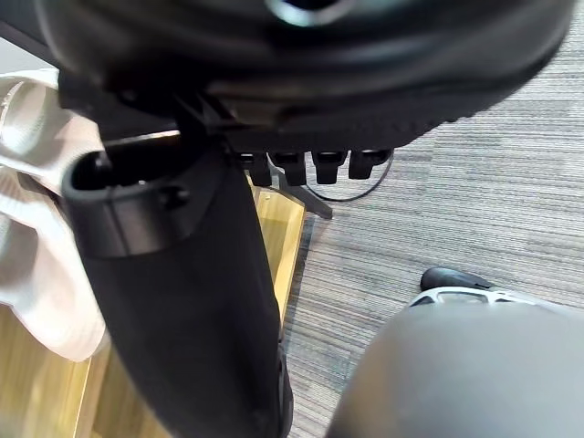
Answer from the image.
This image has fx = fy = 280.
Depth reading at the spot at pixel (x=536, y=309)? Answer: The spot at pixel (x=536, y=309) sits 16.4 centimeters from the camera.
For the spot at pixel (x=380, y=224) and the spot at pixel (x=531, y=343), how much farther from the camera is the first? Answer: Seen from the camera, the spot at pixel (x=380, y=224) lies further off than the spot at pixel (x=531, y=343) by about 42.7 centimeters.
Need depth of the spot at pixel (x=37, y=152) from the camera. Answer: The picture puts the spot at pixel (x=37, y=152) at a depth of 21.7 centimeters.
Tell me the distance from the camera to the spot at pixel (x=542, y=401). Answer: The estimated depth of the spot at pixel (x=542, y=401) from the camera is 6.5 centimeters.
